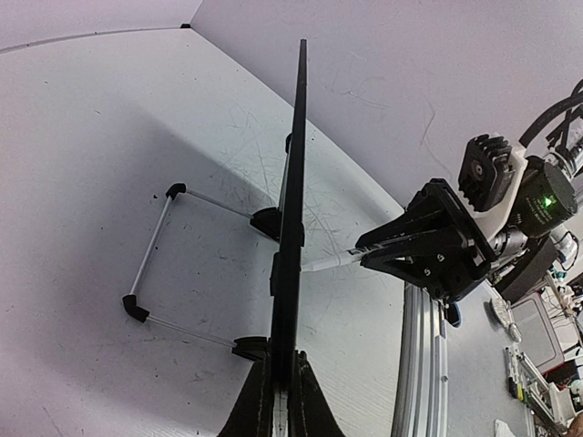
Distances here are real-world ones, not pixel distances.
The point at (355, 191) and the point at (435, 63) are 34.4 centimetres apart.
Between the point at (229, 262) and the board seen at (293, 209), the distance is 23.9 centimetres.
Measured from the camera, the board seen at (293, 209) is 9.3 centimetres away.
